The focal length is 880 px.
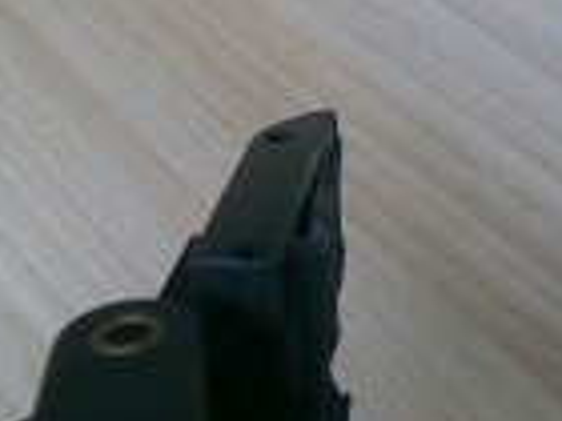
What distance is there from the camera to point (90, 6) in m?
0.175

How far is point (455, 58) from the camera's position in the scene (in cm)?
15.7

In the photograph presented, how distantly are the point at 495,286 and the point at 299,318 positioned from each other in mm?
80

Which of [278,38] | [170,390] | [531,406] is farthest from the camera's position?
[278,38]

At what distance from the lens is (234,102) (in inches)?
6.48

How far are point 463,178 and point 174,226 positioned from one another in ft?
0.172

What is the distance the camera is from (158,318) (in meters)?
0.074

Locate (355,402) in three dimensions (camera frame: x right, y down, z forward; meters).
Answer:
(0.013, 0.032, 0.151)

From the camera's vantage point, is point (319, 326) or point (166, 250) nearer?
point (319, 326)

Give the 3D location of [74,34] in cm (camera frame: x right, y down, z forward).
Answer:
(-3.9, -3.4, 17.4)

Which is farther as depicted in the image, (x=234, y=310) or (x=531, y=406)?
(x=531, y=406)

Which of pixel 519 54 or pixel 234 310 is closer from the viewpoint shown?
pixel 234 310

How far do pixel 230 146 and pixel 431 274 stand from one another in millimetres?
44

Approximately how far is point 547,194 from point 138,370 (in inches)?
3.94

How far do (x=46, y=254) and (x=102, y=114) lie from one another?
27 mm

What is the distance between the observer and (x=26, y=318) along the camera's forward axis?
0.166 m

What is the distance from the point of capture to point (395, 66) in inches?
6.27

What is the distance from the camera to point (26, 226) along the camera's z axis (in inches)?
6.66

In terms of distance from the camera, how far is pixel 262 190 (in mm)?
85

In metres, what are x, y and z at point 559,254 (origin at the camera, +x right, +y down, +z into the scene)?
(0.048, 0.008, 0.147)

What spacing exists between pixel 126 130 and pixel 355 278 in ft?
0.168

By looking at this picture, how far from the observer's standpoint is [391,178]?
15.6 cm

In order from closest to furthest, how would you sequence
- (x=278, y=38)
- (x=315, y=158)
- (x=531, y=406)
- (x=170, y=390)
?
1. (x=170, y=390)
2. (x=315, y=158)
3. (x=531, y=406)
4. (x=278, y=38)
